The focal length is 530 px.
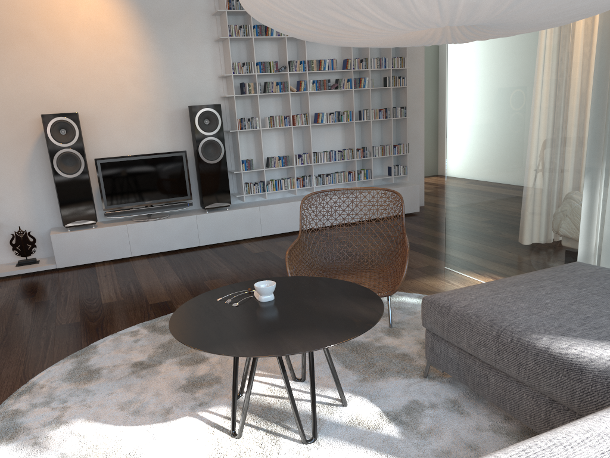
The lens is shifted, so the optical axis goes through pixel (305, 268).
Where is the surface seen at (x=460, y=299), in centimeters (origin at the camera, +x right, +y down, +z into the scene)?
(65, 13, 222)

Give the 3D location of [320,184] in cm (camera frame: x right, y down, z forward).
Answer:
(16, -90, 564)

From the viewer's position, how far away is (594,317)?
1899 millimetres

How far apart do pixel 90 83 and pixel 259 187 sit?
1811 millimetres

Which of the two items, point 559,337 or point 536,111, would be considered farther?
point 536,111

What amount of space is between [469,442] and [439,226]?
3.69 metres

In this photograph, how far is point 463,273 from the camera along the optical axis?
12.6 feet

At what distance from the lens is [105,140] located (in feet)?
16.1

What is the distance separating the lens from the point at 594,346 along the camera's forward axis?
1701 millimetres

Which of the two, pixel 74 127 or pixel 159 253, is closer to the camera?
pixel 74 127

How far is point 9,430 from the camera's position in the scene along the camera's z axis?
87.6 inches

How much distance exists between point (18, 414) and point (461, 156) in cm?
305

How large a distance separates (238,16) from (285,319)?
4124mm

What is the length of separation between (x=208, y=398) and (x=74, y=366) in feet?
2.91

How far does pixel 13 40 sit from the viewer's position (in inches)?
175

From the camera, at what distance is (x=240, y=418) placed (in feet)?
6.69

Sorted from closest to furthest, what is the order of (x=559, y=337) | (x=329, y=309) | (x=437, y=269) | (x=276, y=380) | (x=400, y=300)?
(x=559, y=337) → (x=329, y=309) → (x=276, y=380) → (x=400, y=300) → (x=437, y=269)

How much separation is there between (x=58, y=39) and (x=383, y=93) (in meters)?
3.28

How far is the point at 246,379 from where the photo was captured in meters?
2.52

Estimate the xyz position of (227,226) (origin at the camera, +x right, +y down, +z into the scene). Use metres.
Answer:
(-0.77, -0.41, 5.20)

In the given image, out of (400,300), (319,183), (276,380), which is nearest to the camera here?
(276,380)

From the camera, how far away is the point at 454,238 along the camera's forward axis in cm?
387
